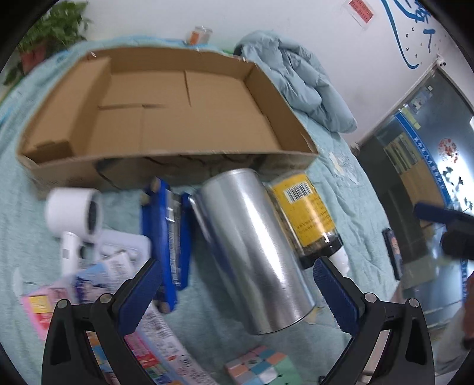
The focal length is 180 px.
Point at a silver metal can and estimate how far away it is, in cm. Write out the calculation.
Position in the image: (237, 217)
Edge pixels: (217, 265), (286, 236)
Span in pixels = √((286 - 217)² + (265 - 236)²) = 75 px
Physical span ≈ 7.6 cm
Depth = focal length × physical span / span in pixels = 180 × 7.6 / 75 = 18.2 cm
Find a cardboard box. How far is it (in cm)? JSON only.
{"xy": [129, 116], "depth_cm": 25.8}
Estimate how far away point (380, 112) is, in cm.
162.1
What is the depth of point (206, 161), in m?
0.219
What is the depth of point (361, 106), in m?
1.458
